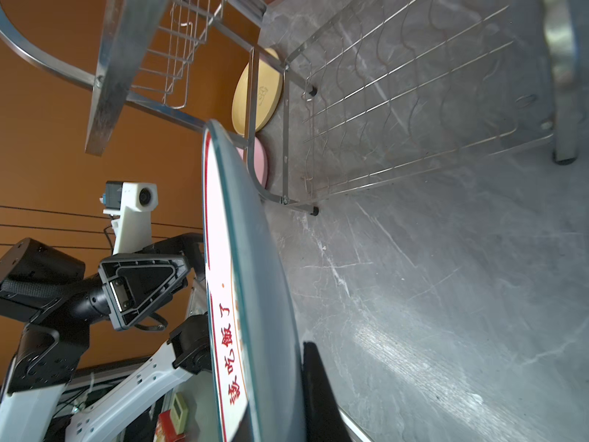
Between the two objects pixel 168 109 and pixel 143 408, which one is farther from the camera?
pixel 143 408

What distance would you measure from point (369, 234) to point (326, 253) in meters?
0.08

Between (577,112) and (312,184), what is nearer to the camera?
(577,112)

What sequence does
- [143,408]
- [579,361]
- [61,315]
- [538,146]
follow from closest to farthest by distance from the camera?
[579,361]
[538,146]
[61,315]
[143,408]

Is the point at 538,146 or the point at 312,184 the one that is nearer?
the point at 538,146

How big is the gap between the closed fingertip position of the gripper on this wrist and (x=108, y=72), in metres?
0.15

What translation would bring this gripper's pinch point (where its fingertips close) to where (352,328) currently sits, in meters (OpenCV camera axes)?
(0.088, 0.101, 0.278)

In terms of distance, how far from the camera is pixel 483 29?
29.4 centimetres

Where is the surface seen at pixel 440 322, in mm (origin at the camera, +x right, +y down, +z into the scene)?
(170, 111, 294)

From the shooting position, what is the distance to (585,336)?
0.714 ft

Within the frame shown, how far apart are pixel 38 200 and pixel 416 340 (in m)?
0.75

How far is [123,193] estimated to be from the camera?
10.76 inches

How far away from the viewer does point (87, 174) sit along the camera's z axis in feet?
1.85

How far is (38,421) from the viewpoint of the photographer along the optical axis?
1.039 ft

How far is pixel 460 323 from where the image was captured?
0.921 ft

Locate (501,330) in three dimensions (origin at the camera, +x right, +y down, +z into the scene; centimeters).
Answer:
(20.9, 10.3, 25.6)

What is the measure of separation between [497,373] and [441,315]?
0.210ft

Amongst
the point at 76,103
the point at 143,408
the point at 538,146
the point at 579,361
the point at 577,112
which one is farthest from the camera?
the point at 76,103

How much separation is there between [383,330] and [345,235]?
137mm

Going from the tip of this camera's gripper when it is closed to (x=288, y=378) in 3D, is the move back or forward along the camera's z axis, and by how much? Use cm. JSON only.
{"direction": "back", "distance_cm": 2.8}

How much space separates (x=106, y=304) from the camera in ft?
0.94

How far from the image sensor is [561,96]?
0.511 ft

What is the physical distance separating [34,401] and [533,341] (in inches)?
21.64

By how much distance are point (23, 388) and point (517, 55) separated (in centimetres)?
65.4

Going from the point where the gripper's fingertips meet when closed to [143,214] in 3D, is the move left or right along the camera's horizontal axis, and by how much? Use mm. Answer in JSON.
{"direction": "left", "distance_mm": 179}

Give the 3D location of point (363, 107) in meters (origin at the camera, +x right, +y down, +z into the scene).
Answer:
(0.112, -0.174, 0.402)

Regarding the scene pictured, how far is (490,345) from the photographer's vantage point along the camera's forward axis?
261mm
